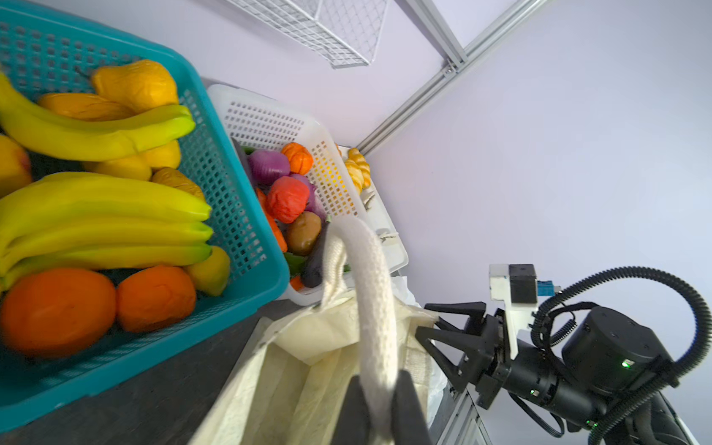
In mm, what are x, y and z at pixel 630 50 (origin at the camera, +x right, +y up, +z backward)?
(570, 333, -562)

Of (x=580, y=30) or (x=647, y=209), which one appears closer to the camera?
(x=647, y=209)

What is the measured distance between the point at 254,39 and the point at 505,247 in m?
0.691

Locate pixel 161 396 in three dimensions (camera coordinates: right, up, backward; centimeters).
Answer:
(-21.4, -18.0, -32.5)

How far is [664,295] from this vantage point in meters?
0.545

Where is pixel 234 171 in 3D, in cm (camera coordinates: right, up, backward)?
(-16.6, 6.5, -40.4)

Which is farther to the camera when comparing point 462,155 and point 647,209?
point 462,155

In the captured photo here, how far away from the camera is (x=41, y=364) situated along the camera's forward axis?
272mm

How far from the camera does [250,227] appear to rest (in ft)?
1.312

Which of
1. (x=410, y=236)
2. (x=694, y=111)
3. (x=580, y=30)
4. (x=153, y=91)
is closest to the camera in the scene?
(x=153, y=91)

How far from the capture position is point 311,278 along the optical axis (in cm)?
47.4

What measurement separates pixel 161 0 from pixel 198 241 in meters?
0.306

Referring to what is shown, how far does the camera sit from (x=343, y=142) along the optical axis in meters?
0.881

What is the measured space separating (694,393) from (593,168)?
0.464 meters

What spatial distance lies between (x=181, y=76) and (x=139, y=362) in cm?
35.9

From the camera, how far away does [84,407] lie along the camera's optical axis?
0.283 meters

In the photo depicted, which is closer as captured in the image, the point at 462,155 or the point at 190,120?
the point at 190,120

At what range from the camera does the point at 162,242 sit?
0.325 meters

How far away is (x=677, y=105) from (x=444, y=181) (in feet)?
1.570

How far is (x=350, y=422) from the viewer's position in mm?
70

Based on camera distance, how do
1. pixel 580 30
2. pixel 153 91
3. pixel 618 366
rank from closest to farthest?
pixel 618 366, pixel 153 91, pixel 580 30

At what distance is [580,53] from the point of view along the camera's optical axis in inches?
23.99

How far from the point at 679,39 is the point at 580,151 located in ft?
0.777
